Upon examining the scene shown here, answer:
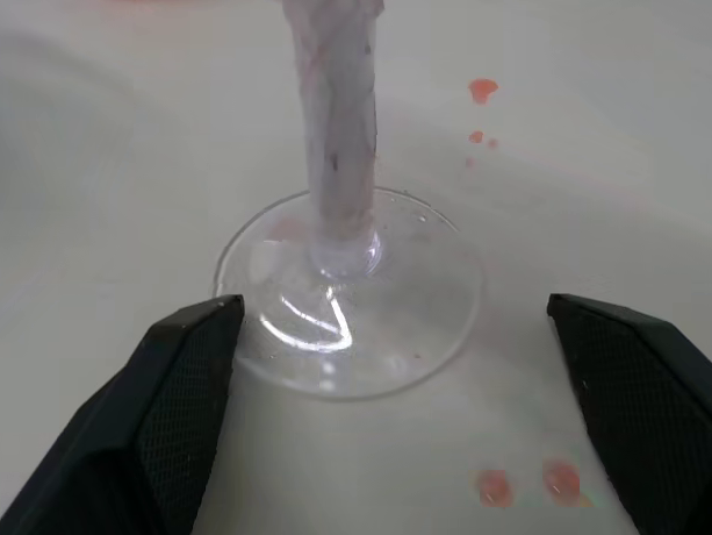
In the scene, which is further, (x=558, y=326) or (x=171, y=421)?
(x=558, y=326)

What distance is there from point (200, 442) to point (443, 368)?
0.053 m

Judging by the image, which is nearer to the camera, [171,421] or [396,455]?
[171,421]

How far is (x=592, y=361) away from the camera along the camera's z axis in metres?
0.085

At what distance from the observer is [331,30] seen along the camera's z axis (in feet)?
0.214

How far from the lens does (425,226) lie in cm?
12.5

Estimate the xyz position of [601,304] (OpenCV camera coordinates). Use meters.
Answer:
(0.048, 0.007, 0.090)

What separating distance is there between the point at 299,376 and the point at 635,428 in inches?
2.52

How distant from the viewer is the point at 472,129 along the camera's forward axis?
0.162 meters

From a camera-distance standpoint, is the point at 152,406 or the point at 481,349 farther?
the point at 481,349

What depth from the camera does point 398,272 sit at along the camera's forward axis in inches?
4.58

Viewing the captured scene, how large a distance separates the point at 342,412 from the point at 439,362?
2.4 centimetres

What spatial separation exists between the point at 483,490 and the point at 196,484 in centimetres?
5.3

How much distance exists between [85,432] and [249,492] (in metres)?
0.040

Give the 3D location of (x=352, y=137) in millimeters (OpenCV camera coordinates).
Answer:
(-1, -22, 78)

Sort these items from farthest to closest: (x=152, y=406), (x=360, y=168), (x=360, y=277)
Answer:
(x=360, y=277), (x=360, y=168), (x=152, y=406)

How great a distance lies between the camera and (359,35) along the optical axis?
6.7 cm

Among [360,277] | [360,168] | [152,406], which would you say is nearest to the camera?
[152,406]

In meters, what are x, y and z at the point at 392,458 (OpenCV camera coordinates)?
(0.007, 0.038, 0.092)

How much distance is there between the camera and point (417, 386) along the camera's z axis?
0.101 meters

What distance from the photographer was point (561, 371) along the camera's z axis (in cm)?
10.1

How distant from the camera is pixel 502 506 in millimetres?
86
